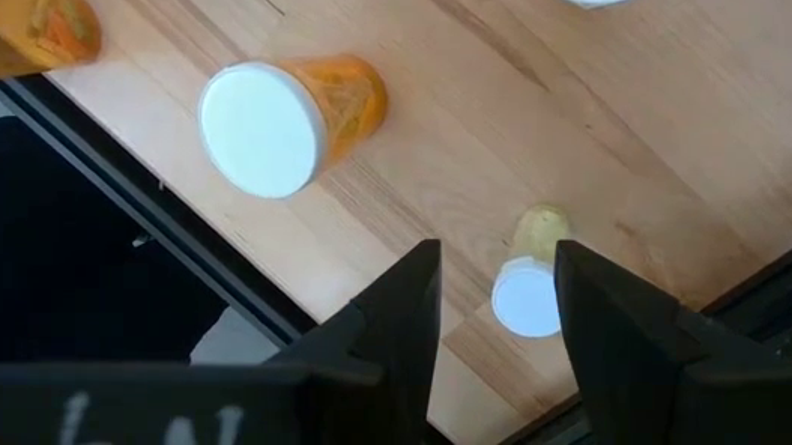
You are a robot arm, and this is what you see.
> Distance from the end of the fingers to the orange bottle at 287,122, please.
8.2 cm
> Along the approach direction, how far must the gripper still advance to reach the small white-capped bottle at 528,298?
3.6 cm
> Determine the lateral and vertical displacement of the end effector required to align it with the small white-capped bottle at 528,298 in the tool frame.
Right 1.2 cm, down 3.6 cm
